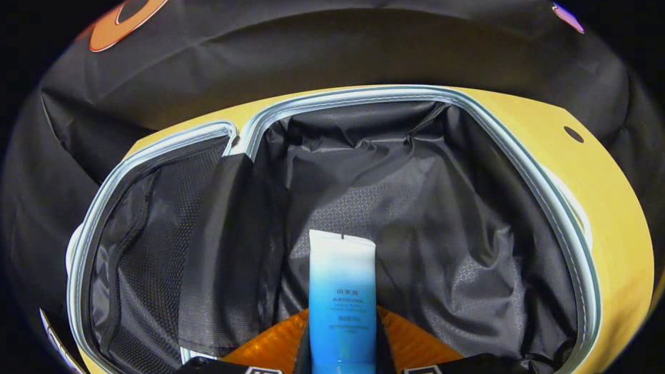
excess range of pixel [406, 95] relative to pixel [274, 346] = 5.1 inches
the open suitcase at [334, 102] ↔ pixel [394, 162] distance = 3.6 inches
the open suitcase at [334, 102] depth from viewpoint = 8.4 inches
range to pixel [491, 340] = 3.7 inches
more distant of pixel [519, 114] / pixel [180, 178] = pixel [519, 114]
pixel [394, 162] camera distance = 8.5 inches
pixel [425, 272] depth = 5.7 inches
